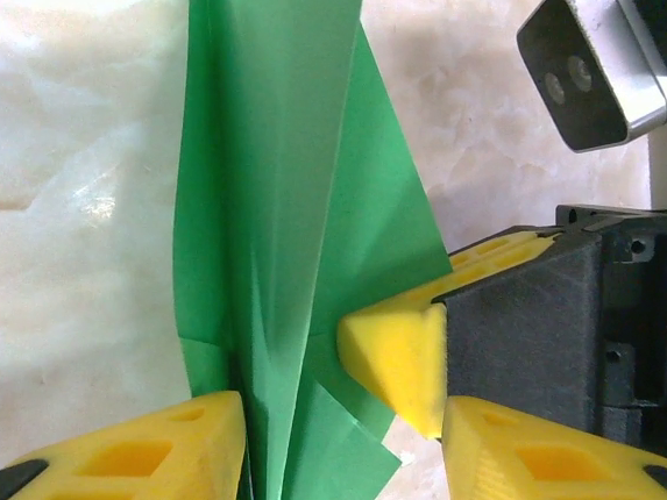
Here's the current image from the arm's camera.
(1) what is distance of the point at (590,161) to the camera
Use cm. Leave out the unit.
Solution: 24.0
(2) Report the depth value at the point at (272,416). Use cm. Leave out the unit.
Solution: 9.9
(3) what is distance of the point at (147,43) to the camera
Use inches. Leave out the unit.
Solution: 4.5
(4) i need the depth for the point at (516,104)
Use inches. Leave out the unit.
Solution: 7.8
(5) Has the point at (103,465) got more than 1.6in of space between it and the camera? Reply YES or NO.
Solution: YES
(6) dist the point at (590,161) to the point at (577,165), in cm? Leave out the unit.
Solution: 1.3
